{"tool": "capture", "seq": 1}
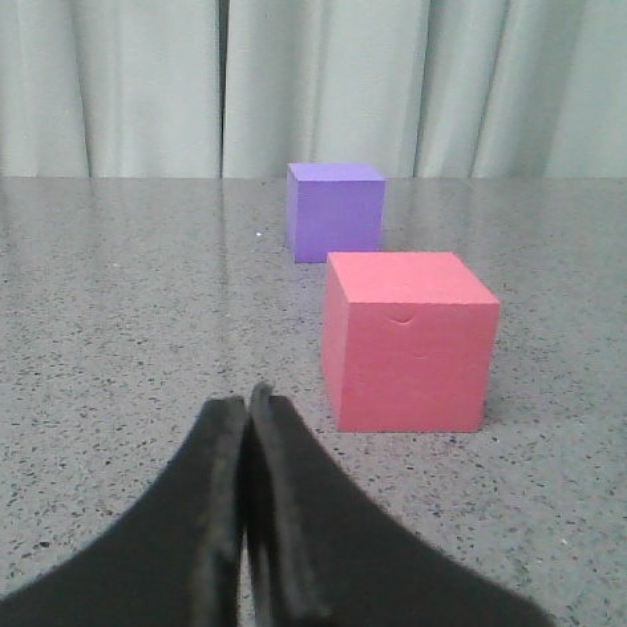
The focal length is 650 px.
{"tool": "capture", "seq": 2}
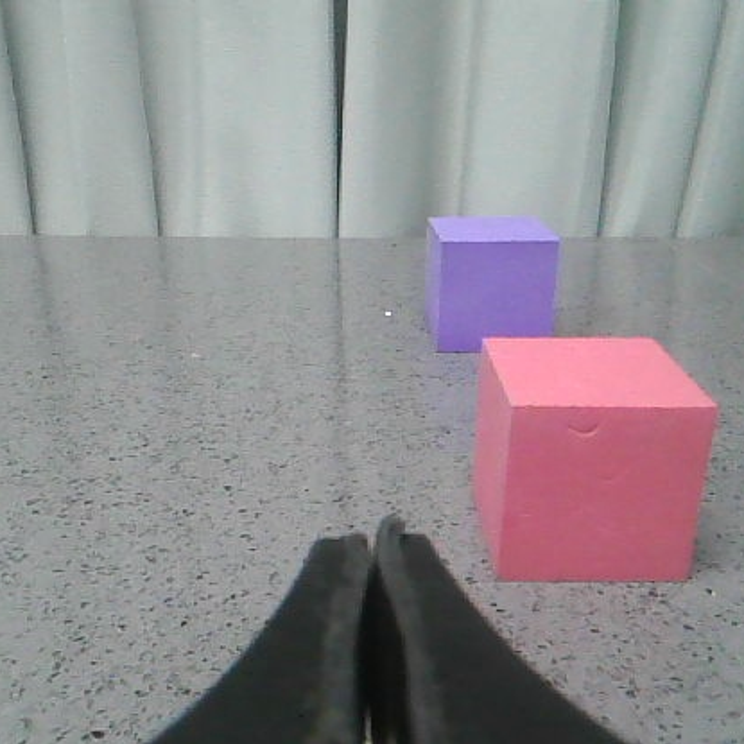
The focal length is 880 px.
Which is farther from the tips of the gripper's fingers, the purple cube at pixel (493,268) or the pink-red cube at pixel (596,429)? The purple cube.
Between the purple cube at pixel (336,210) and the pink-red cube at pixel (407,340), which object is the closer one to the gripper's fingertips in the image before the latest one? The pink-red cube.
